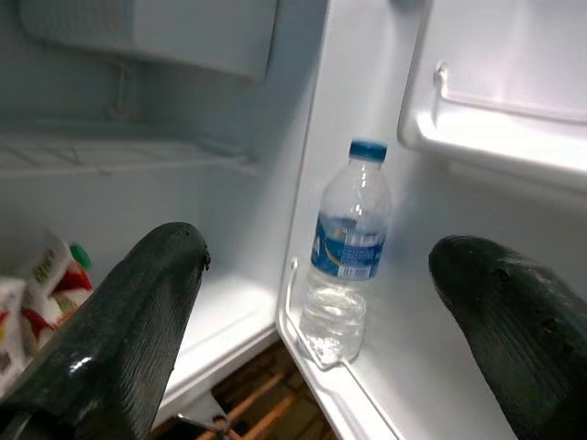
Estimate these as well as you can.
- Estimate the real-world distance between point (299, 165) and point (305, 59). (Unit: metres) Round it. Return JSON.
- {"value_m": 0.12}
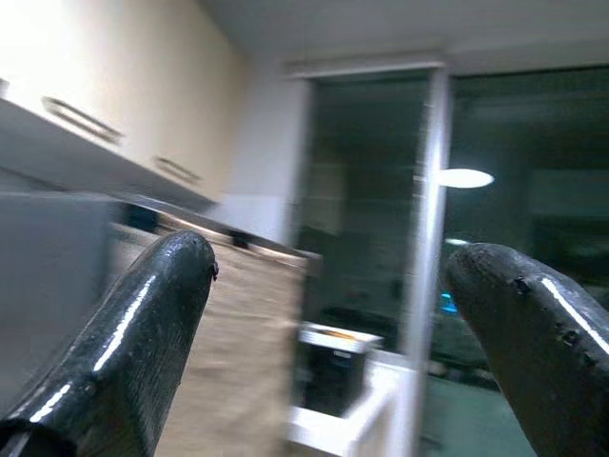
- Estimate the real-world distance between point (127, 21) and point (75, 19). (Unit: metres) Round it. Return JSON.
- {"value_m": 0.11}
